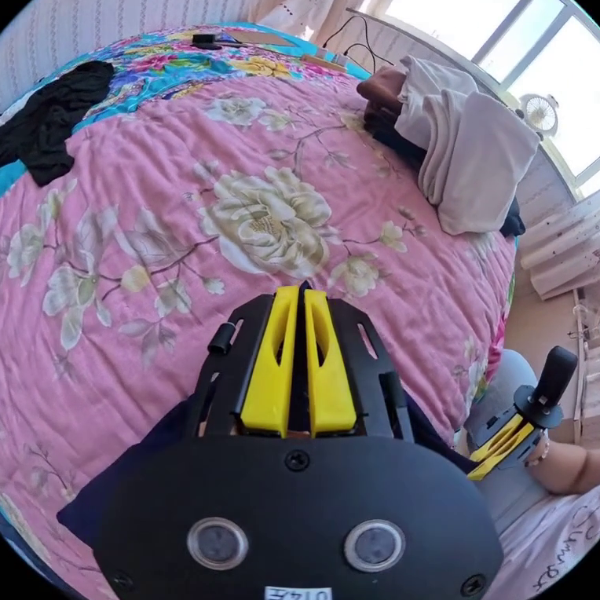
I need the actual distance from the spot at [443, 155] to the spot at [382, 175], not the on-screen one.
A. 0.368 m
B. 0.232 m
C. 0.147 m
D. 0.093 m
C. 0.147 m
Range to the spot at [443, 155]?
A. 0.712 m
B. 0.348 m
B. 0.348 m
is the spot at [385, 129] more distant from the lens than the spot at [357, 211]
A. Yes
B. No
A. Yes
Work out how far the spot at [382, 175] is from the camera's viewpoint.
A. 0.285 m
B. 0.413 m
B. 0.413 m
What's the camera depth reading for the spot at [260, 180]?
A. 0.317 m
B. 0.066 m
C. 0.145 m
D. 0.693 m
A. 0.317 m
i need the depth for the spot at [275, 170]
A. 0.076 m
B. 0.691 m
C. 0.331 m
D. 0.158 m
C. 0.331 m
Let me know the depth of the spot at [122, 370].
A. 0.298 m
B. 0.194 m
B. 0.194 m
